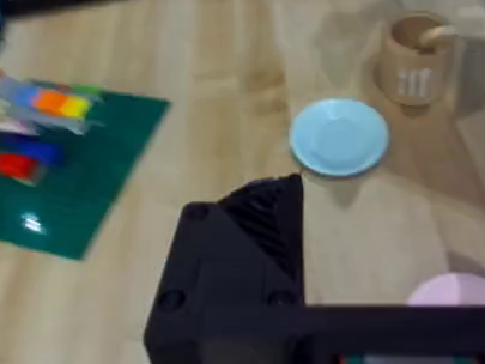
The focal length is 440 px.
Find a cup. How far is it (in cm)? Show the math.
Position in the image: (420, 35)
Endpoints: (410, 104), (423, 10)
Size in the image = √((423 - 410)² + (104 - 10)²) = 95 px
Physical size ≈ 7.8 cm
Depth = focal length × physical size / size in the image = 440 × 7.8 / 95 = 36.1 cm
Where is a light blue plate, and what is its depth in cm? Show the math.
Position in the image: (338, 132)
Endpoints: (290, 137), (388, 137)
Size in the image = 388 - 290 = 98 px
Physical size ≈ 8.0 cm
Depth = focal length × physical size / size in the image = 440 × 8.0 / 98 = 35.9 cm
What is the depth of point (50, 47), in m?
0.481
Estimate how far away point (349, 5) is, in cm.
47.5
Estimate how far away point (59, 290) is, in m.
0.314
